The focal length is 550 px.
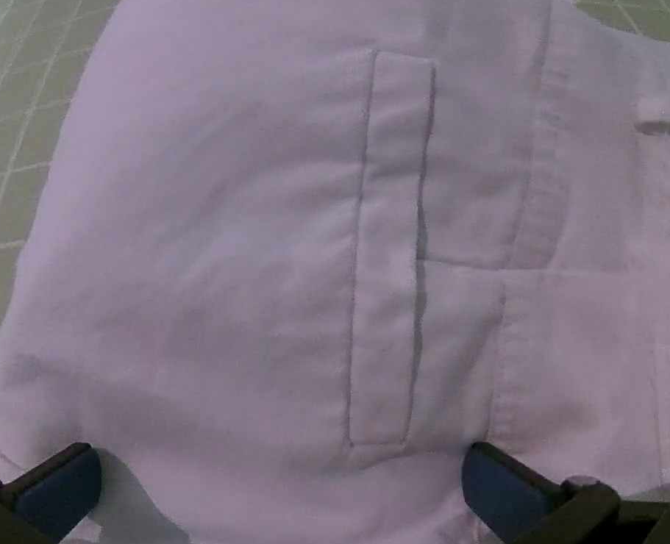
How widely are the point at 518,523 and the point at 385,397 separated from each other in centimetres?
4.5

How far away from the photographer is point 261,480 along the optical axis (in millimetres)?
129

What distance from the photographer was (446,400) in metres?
0.134

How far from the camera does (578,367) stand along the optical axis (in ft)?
0.441

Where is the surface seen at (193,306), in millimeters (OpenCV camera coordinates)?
(-35, 8, 133)

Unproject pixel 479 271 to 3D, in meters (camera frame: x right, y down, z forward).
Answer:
(0.038, 0.000, 0.141)

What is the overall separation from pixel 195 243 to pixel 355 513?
80mm

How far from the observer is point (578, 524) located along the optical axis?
7.8cm

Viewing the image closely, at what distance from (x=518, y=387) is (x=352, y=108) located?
84 millimetres

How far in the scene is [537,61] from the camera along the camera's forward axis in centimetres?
14.8

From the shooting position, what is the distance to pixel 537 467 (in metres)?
0.130

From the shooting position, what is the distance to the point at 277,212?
0.140m

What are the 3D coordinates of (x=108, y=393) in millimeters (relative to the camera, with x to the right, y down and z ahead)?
(-58, 31, 129)

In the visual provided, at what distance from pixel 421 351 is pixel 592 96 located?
0.095 m

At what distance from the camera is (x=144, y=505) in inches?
5.07

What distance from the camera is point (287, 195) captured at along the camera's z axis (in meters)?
0.141

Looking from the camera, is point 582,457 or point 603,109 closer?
point 582,457

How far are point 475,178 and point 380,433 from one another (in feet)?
0.234

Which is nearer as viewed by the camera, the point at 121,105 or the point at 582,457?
the point at 582,457

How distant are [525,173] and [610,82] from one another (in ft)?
0.154
